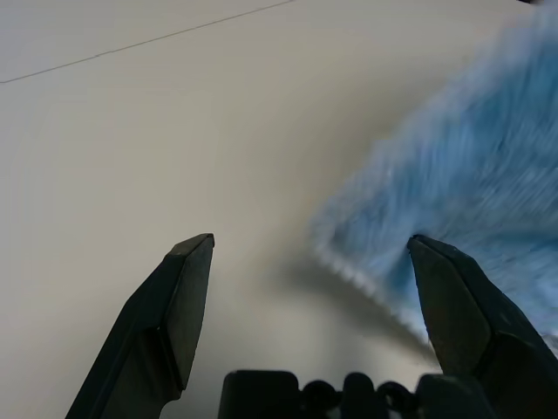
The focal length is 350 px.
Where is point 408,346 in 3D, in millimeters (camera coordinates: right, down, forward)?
(67, 71, 181)

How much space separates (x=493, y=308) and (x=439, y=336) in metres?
0.021

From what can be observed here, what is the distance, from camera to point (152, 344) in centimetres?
7.4

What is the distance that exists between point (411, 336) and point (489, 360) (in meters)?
0.117

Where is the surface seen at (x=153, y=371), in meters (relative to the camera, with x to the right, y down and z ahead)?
(-0.028, 0.035, 0.076)

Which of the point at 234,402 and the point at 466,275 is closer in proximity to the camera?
the point at 234,402

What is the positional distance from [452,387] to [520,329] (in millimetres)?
26

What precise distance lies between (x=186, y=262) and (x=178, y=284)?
0.033 ft

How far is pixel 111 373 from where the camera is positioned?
0.062m

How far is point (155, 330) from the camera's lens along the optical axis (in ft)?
0.237

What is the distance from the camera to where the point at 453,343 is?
0.088 m

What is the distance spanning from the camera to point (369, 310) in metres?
0.192

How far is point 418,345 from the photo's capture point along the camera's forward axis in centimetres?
18.1

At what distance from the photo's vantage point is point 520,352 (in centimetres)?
7.0

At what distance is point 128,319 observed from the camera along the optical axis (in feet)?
0.246

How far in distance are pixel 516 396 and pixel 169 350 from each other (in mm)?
74

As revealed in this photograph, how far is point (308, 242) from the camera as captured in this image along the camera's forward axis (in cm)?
21.5

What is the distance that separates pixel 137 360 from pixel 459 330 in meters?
0.075

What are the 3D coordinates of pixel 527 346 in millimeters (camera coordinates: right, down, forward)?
(50, 27, 69)
